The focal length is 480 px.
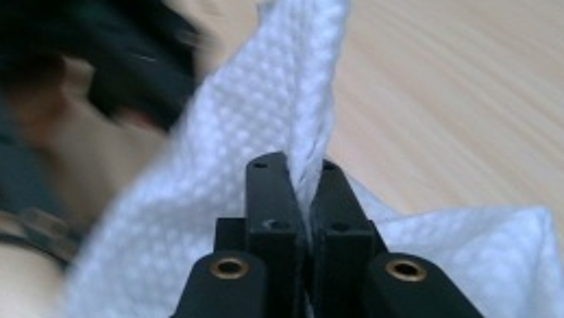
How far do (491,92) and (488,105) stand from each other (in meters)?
0.012

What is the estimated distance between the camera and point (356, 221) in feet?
0.255

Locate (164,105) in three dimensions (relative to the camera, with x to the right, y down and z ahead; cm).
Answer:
(-3.5, -1.6, 13.7)

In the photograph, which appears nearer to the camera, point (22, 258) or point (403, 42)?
point (22, 258)

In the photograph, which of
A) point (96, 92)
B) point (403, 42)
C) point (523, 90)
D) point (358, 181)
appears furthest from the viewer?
point (403, 42)

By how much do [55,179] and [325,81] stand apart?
145 mm

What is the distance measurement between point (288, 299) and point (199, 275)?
0.017 meters

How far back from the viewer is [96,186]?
0.653ft

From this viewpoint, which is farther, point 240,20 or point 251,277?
point 240,20

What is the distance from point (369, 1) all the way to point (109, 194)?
21.5 cm

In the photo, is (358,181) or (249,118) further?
(358,181)

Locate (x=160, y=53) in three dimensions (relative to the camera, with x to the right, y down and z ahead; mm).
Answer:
(-37, -32, 140)

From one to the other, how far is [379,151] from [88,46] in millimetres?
141

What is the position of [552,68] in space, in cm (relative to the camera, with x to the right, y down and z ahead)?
(15.3, -5.2, 28.3)

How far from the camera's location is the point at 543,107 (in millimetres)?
258

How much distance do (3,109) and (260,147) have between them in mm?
64

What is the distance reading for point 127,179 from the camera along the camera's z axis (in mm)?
203

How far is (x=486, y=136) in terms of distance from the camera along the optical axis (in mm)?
241

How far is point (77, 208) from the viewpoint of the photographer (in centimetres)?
19.1

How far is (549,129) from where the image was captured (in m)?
0.248

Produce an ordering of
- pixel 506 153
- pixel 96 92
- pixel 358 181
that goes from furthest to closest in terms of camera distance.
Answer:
pixel 506 153 > pixel 358 181 > pixel 96 92

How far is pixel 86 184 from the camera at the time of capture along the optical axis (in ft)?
0.653

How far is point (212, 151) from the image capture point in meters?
0.116
